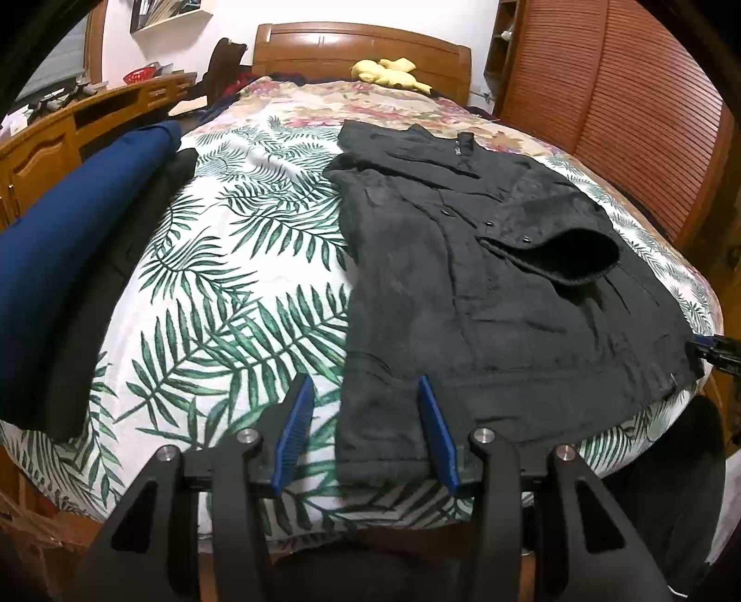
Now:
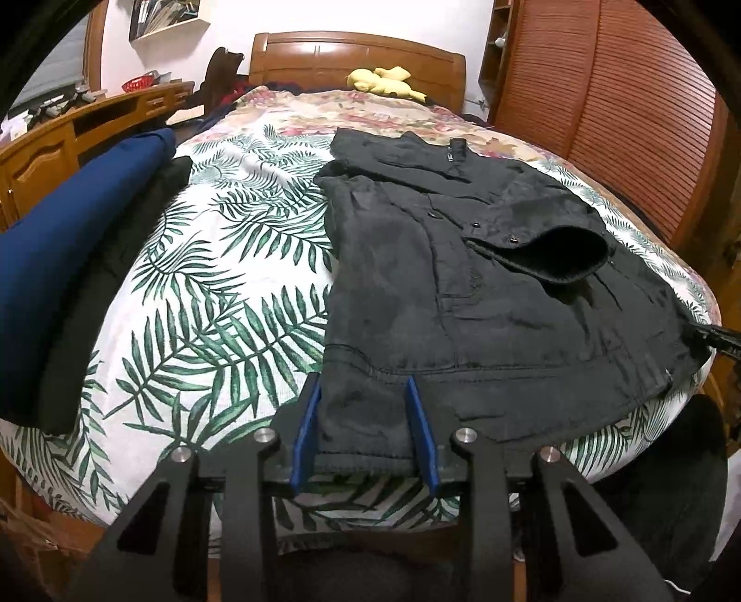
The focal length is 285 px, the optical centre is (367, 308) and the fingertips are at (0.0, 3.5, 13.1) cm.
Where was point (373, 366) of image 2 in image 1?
[392, 373]
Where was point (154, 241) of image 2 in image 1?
[160, 236]
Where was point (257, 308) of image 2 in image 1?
[271, 308]
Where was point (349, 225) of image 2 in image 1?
[366, 225]
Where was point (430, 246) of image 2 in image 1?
[447, 246]
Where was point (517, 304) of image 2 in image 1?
[530, 306]
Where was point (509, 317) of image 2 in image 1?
[523, 319]
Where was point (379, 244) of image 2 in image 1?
[395, 244]
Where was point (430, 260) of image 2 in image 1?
[445, 260]
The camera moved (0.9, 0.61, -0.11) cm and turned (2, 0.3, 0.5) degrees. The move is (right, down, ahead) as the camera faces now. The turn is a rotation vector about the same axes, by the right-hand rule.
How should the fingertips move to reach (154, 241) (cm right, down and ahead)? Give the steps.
In image 1: (160, 236)
Lens distortion: too large to triangulate
Depth by eye: about 20.1 cm
Right of the camera: about -19.5 cm
Down from the camera: about -6.2 cm
From the fingertips = (right, down, depth) - fingertips = (-19.5, -6.2, 20.1) - (0.0, 3.5, 13.1) = (-19.5, -9.7, 7.0) cm
If I closed now, would that point be between the fingertips? no
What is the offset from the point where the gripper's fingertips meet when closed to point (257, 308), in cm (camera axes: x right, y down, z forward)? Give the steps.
In image 1: (271, 308)
Lens distortion: too large to triangulate
Depth by eye: about 16.1 cm
Right of the camera: about -6.6 cm
Down from the camera: about 0.0 cm
From the fingertips = (right, down, depth) - fingertips = (-6.6, 0.0, 16.1) - (0.0, 3.5, 13.1) = (-6.6, -3.5, 3.0) cm
If I closed now, would that point be between the fingertips? no
